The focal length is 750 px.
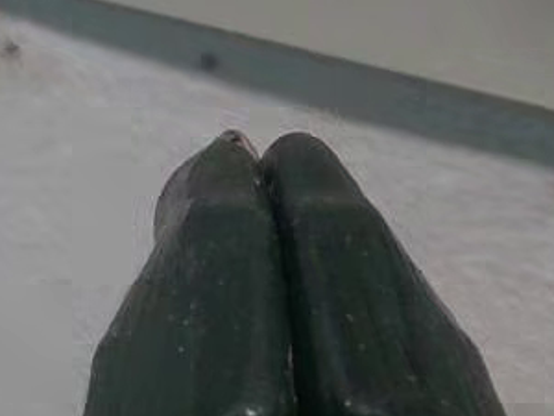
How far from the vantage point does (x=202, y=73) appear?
15.7cm

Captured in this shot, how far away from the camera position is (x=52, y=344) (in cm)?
21.8

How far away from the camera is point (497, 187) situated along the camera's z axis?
0.146 m

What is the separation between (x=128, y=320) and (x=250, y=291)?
0.44 inches

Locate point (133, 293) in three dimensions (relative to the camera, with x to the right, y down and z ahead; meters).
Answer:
(-0.014, 0.008, 0.071)

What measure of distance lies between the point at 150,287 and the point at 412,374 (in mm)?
24

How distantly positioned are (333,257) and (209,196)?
0.015m

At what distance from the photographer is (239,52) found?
151mm

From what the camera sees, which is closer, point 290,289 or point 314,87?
point 290,289

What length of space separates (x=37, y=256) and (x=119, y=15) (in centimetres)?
7.9

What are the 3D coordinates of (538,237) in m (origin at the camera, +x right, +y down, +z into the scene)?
(0.048, 0.005, 0.147)

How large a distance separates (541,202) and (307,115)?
4.6 cm

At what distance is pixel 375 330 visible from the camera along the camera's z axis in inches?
2.59

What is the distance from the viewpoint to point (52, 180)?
190 millimetres

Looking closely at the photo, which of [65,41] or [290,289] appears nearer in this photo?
[290,289]

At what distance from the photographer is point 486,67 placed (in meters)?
0.132

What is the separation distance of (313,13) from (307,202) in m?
0.070

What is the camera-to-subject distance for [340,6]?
0.444ft

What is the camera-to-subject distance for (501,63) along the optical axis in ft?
0.428

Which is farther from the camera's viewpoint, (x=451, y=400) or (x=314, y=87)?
(x=314, y=87)

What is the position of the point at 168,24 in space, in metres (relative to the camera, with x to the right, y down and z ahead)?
(-0.023, -0.038, 0.154)
